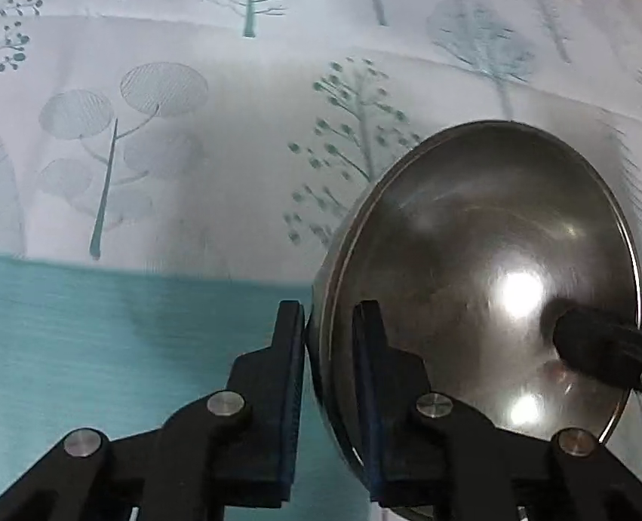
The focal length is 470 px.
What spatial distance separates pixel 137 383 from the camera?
0.557 ft

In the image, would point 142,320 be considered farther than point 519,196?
Yes

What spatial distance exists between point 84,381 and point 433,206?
0.476ft

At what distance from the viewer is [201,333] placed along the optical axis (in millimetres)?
182

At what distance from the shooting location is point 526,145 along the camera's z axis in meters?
0.12

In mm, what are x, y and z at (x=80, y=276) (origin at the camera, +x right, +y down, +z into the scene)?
(-98, 9, 173)

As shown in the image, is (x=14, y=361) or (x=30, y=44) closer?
(x=14, y=361)

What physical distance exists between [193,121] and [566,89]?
0.877 feet

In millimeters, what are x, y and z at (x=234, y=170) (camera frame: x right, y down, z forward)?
(-39, -40, 204)

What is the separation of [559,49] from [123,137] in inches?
12.80

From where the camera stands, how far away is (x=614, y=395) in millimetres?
123

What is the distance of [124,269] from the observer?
179mm

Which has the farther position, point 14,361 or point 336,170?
point 336,170

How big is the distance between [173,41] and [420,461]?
0.22 m

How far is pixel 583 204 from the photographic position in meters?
0.13

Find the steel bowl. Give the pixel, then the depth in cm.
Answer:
(483, 284), 14.0 cm

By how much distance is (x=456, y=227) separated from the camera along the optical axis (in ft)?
0.44

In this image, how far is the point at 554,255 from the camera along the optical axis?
0.455ft
